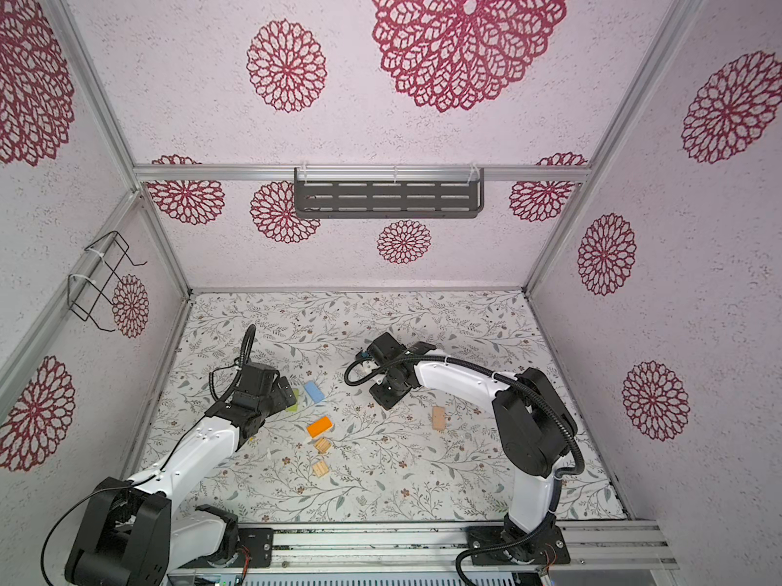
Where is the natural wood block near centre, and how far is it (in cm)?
(322, 445), 88.4 cm
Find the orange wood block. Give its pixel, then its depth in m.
(315, 429), 0.926 m
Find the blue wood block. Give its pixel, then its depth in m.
(315, 393), 0.983 m
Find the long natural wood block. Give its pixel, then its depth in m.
(438, 412), 0.948 m
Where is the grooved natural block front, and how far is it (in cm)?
(320, 468), 85.1 cm
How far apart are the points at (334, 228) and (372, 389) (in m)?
0.526
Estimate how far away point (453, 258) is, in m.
1.200
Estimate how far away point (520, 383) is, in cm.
54.0
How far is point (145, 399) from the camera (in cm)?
103.5
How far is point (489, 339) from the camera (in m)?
1.116
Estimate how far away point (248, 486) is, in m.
0.835
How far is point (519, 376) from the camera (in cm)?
54.0
